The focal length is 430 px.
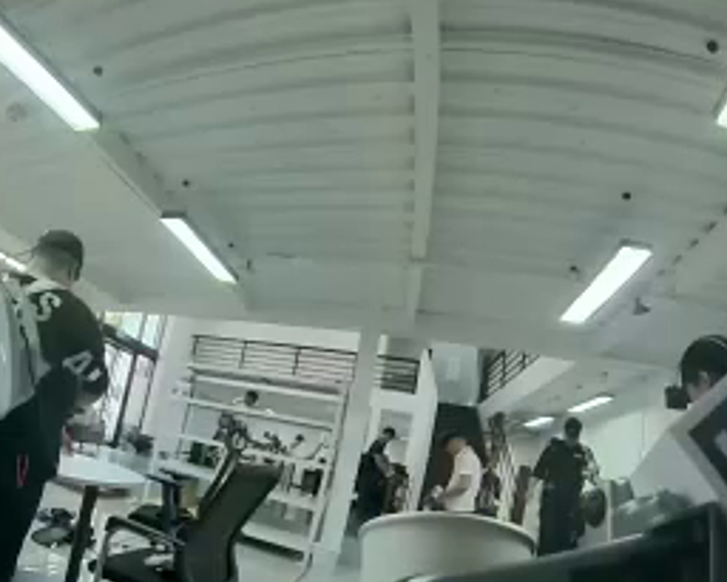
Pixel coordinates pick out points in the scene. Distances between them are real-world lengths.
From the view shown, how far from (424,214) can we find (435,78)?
1.156 m

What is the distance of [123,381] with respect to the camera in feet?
13.188

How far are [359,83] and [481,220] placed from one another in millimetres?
1485

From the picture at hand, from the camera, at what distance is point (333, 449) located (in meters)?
4.458

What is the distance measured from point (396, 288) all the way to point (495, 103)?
2402 mm

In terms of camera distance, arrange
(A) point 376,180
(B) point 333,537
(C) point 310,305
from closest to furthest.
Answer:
(A) point 376,180, (B) point 333,537, (C) point 310,305

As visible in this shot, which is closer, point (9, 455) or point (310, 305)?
point (9, 455)

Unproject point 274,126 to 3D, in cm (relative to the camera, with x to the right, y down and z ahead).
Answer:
(-47.5, -99.8, 259.7)

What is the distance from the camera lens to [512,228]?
3463mm

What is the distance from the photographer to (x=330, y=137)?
8.850 ft

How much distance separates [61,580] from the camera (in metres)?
1.547

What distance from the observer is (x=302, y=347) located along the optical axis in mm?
4853

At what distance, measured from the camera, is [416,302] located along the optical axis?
456.1 centimetres

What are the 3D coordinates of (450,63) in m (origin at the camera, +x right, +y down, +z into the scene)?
(0.470, -1.089, 2.199)

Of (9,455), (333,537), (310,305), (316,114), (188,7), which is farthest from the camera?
(310,305)

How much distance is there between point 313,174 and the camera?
3.031m

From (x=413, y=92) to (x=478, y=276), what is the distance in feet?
7.191

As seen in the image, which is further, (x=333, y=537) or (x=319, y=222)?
(x=333, y=537)

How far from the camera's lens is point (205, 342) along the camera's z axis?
4.584 meters

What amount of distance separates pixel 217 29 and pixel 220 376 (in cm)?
343.8

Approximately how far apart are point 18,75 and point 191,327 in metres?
3.433

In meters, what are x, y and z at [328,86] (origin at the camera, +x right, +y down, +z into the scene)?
(-0.128, -1.078, 2.331)

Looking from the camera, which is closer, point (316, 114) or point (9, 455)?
point (9, 455)
